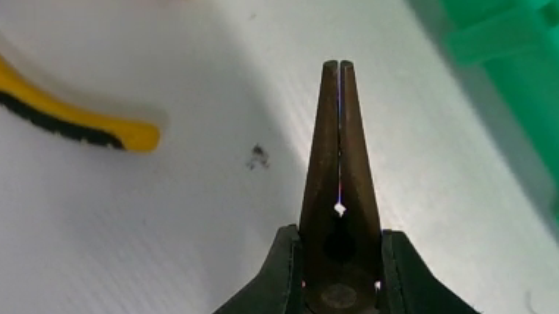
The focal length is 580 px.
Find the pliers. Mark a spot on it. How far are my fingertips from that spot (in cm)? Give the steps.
Where the fingertips would meet: at (344, 244), depth ~ 14.9 cm
Pliers: at (339, 222), depth ~ 13.5 cm
Ahead = object depth - fingertip depth = 13.5 - 14.9 = -1.4 cm
Right of the fingertips ~ -0.1 cm
Down from the fingertips ~ -0.7 cm
Straight-line distance = sqrt(ahead**2 + right**2 + down**2) = sqrt((-1.4)**2 + (-0.1)**2 + (-0.7)**2) = 1.6 cm
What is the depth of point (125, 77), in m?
0.215
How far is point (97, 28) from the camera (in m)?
0.212
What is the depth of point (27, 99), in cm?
19.8
